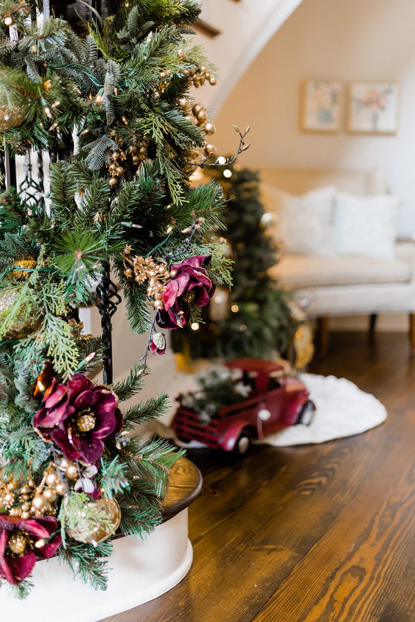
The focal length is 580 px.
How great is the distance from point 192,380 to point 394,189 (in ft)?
8.62

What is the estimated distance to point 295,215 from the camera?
12.5ft

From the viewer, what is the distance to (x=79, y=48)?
1.05 m

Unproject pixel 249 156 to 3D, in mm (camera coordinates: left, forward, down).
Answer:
(-317, 4383, -1171)

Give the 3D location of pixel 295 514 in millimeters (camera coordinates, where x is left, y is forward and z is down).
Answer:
(-249, 1634, 577)

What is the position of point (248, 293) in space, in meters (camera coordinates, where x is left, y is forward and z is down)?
(-0.20, 2.81, -0.09)

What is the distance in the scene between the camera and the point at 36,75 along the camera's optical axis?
1.04 meters

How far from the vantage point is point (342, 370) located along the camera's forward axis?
307 cm

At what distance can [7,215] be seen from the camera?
1.07 metres

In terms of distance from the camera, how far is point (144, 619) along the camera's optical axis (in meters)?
1.20

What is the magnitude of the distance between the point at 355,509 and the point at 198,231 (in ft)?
3.28

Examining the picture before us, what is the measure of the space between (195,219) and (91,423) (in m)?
0.44

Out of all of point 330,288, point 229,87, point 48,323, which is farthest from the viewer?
point 330,288

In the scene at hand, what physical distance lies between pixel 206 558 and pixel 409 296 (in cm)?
257

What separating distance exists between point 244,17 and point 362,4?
8.07ft

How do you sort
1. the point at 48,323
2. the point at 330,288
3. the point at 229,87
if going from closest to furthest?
the point at 48,323, the point at 229,87, the point at 330,288

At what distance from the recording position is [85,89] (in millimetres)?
1099

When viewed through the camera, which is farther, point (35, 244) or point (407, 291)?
point (407, 291)

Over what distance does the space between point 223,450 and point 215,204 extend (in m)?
1.07

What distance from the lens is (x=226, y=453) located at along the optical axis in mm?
1983

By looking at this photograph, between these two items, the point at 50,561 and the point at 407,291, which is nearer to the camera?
the point at 50,561

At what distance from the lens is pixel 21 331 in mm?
1038

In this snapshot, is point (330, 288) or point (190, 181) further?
point (330, 288)
